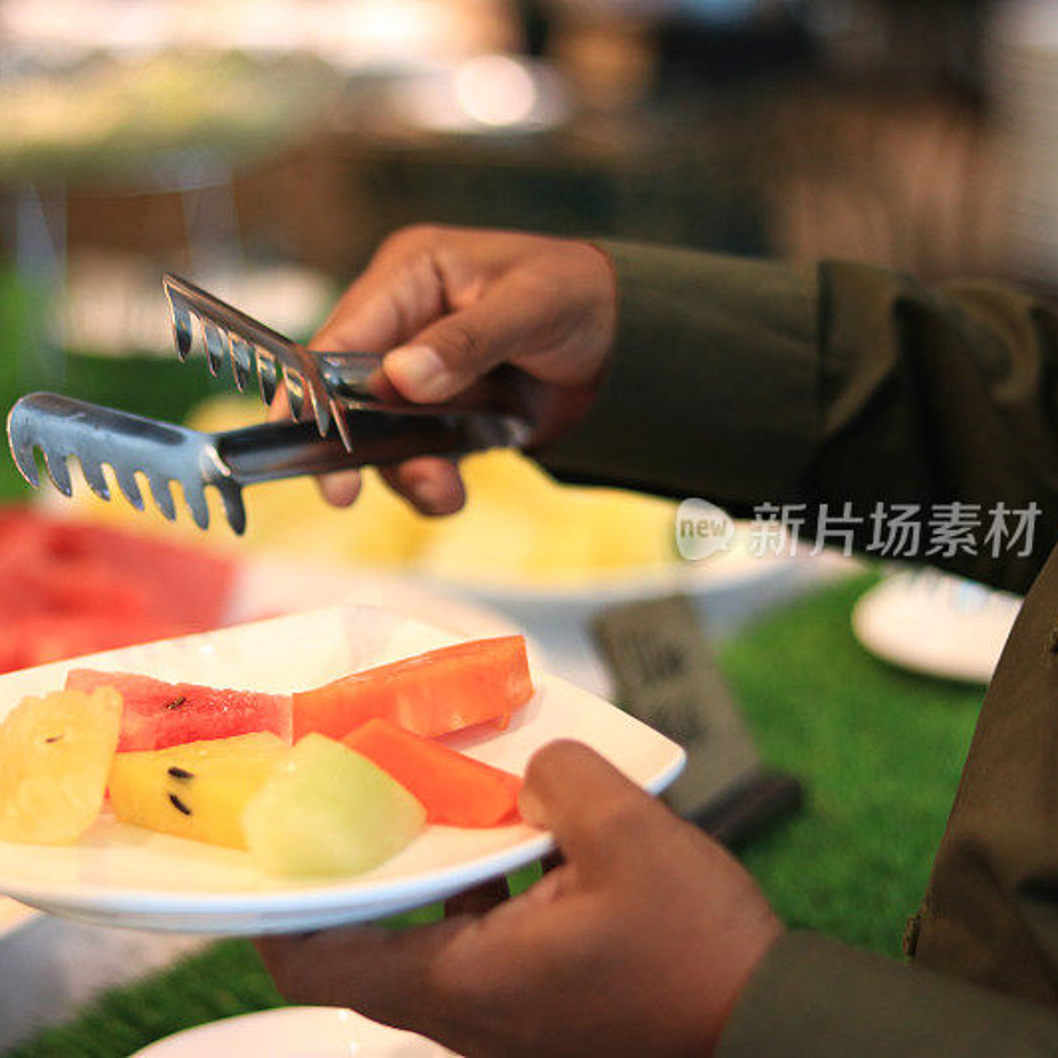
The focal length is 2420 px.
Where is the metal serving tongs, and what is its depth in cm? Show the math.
Position in the image: (247, 447)
Endpoints: (8, 435), (517, 407)
Apparent size = √((517 - 8)² + (435 - 407)²) = 510 px
Physical size ≈ 16.1 cm
Depth = focal length · physical size / apparent size = 2420 · 16.1 / 510 = 76.4 cm
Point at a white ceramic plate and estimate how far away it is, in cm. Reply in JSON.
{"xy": [177, 868], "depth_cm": 65.9}
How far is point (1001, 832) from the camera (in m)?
0.674
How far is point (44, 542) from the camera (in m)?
1.142
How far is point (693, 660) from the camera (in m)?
0.925
